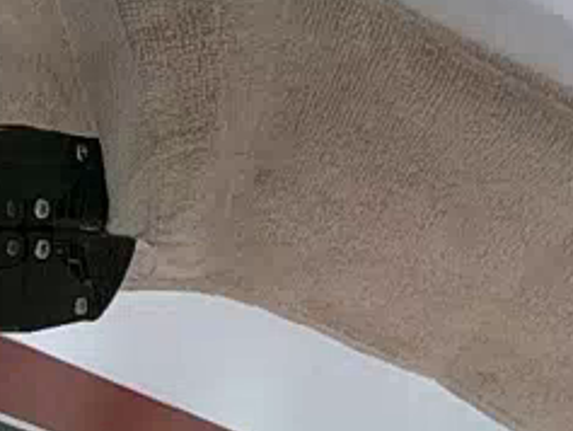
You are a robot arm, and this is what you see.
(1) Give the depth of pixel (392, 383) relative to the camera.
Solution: 34.4 cm
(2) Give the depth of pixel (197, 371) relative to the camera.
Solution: 38.2 cm
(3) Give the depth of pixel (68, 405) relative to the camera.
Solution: 237.9 cm
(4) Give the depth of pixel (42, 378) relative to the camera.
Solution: 224.8 cm
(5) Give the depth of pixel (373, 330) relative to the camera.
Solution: 31.0 cm
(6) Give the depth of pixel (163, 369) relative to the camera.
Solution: 38.9 cm
